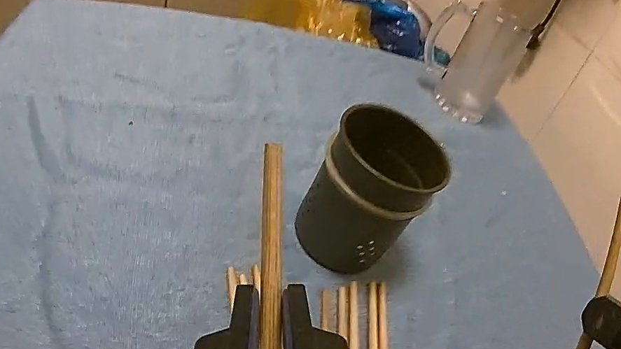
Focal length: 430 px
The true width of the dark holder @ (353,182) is 70 mm.
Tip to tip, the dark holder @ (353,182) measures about 123 mm.
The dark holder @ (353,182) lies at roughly 260 mm from the camera.
